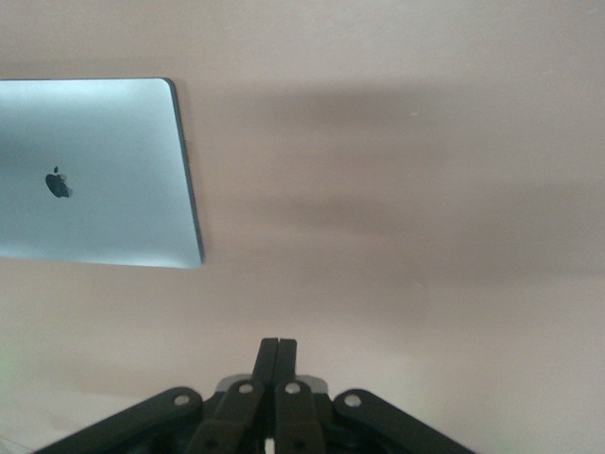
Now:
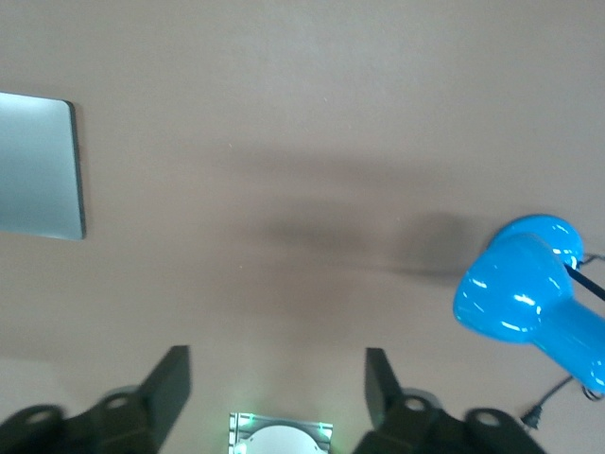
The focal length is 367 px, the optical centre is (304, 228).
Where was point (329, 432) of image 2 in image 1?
out of view
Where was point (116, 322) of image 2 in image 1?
[250, 356]
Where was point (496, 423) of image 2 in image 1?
on the gripper
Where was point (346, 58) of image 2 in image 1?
out of view
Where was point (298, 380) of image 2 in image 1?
[488, 412]
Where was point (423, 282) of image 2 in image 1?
out of view
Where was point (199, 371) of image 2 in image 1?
hidden
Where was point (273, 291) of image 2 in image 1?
[465, 310]
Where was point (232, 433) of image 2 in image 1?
out of view
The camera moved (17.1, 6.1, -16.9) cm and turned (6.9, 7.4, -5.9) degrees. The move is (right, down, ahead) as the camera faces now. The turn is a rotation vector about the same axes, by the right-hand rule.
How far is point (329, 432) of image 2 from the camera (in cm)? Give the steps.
Same point in image 1: out of view, so can't triangulate
Estimated depth: about 70.2 cm
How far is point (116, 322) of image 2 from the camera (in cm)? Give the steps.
Same point in image 1: (250, 356)
Lens distortion: small
Without the rotation = (250, 356) rotated by (-6.9, -7.4, 5.9) degrees = (180, 404)
Parallax in y = 404 - 322 = 82 px
Pixels from centre = 404 - 228 = 176 px
Depth = (focal length * move down - pixels from centre * move ahead) / parallax = (367 * 6.1 - 176 * (-16.9)) / 82 = (2238.7 - (-2974.4)) / 82 = 5213.1 / 82 = 63.6 cm
